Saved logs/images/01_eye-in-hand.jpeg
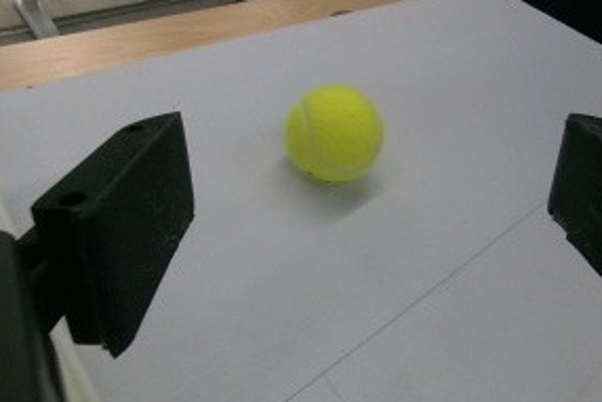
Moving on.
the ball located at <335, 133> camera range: 283 mm
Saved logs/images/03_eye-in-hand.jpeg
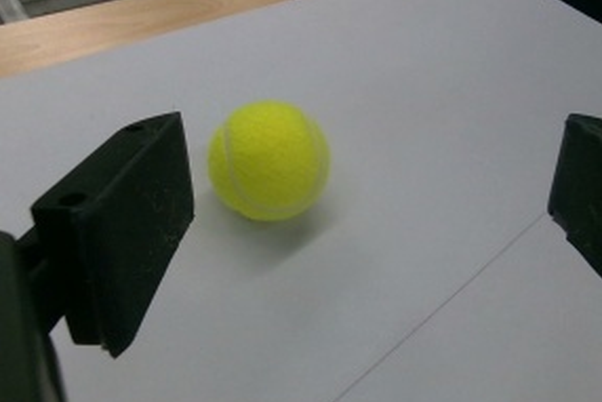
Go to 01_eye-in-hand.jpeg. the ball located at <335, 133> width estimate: 64 mm
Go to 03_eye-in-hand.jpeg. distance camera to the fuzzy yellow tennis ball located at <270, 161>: 226 mm
